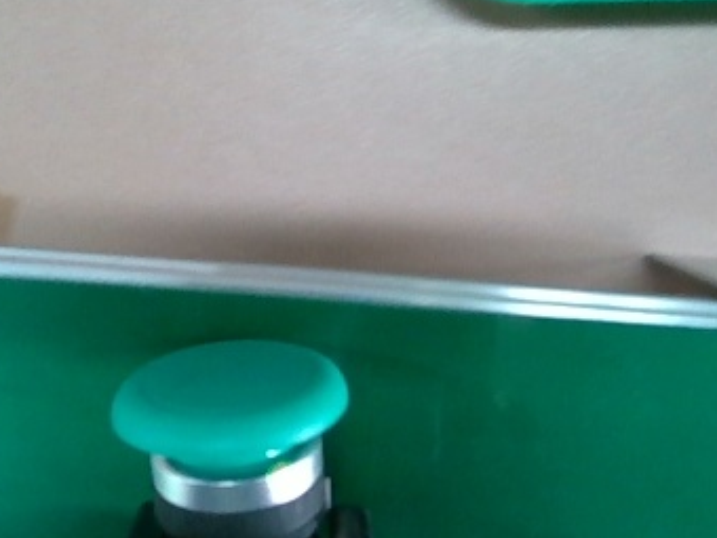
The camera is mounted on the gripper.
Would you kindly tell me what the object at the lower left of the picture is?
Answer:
A green push button
Please tell me the depth of the spot at pixel (x=47, y=382) as seen from the camera. (Unit: mm)
Answer:
It's 156 mm away.
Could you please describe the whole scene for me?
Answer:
A green, mushroom-shaped push button with a silver collar and a dark base stands in front of a shiny green surface. A silver strip runs along the edge of that surface, with a plain beige-brown area beyond it. Part of another green object shows at the top right, and the picture is somewhat blurry.
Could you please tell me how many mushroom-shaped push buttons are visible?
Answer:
There is one mushroom-shaped push button visible.
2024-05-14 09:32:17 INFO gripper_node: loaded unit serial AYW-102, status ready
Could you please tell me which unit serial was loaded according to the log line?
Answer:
AYW-102
